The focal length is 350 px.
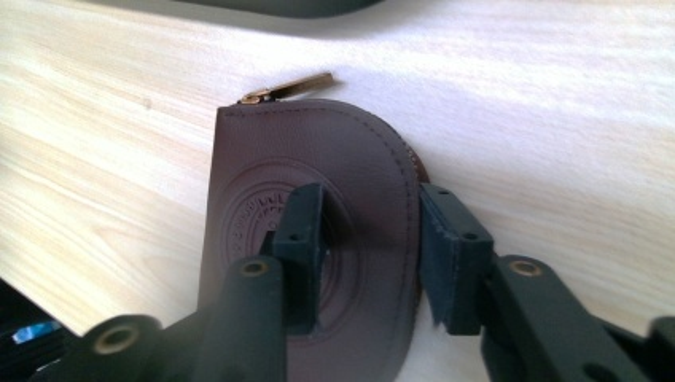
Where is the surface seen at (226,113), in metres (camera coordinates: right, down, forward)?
(-0.037, -0.026, 0.115)

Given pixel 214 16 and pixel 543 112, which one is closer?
pixel 543 112

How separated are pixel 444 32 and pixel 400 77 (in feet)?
0.067

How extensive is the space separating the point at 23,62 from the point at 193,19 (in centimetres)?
14.0

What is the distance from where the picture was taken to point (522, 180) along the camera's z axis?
0.113 metres

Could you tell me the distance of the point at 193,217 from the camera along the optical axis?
0.169m

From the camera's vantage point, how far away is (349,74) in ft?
0.434

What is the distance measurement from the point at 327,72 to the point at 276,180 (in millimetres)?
57

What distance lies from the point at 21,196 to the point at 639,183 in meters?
0.324

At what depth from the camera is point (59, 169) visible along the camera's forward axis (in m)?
0.209

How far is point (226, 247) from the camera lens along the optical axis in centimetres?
11.7

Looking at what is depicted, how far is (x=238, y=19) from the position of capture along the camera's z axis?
15.0 centimetres

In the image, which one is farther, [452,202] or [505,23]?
[505,23]

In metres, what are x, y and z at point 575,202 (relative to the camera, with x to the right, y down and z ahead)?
(0.075, 0.004, 0.108)

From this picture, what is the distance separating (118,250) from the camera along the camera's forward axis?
0.634 ft

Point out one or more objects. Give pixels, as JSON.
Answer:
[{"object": "brown leather pouch", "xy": [371, 201]}]

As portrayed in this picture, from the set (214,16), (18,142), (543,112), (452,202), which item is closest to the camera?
(452,202)

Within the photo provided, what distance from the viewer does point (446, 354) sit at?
128mm
